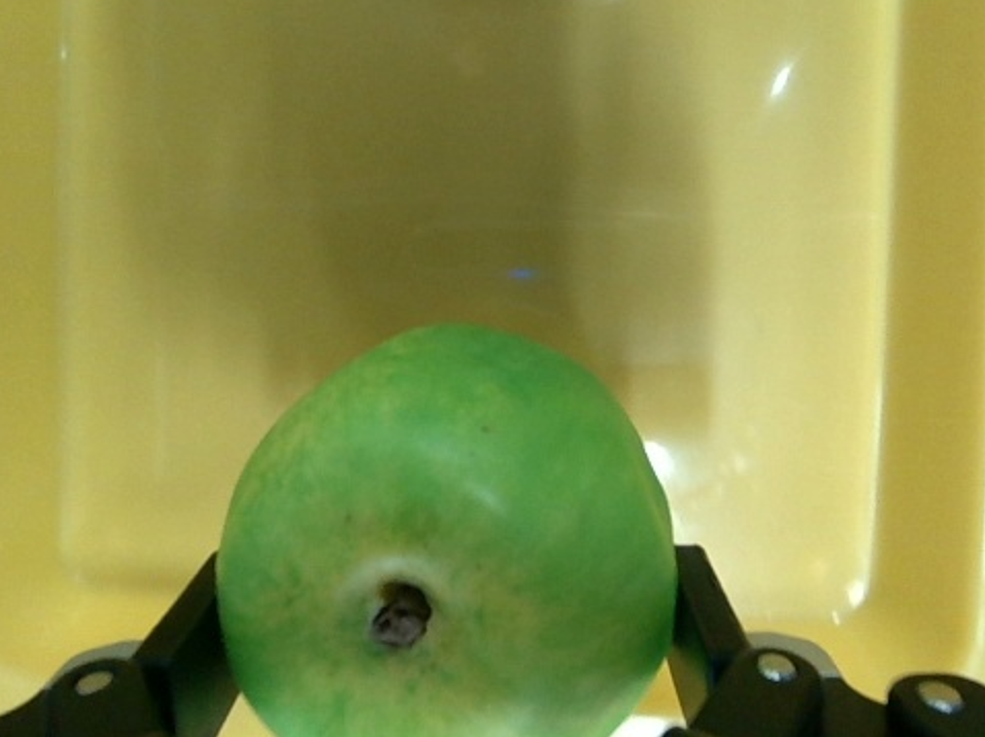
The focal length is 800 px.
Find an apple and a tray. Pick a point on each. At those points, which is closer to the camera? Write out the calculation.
Apple: at (450, 560), depth ≈ 11.6 cm
Tray: at (674, 87), depth ≈ 20.0 cm
Comparison: 11.6 < 20.0
Closer to the camera: apple
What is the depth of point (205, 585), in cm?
13.5
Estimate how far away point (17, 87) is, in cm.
19.9
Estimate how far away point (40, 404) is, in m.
0.21
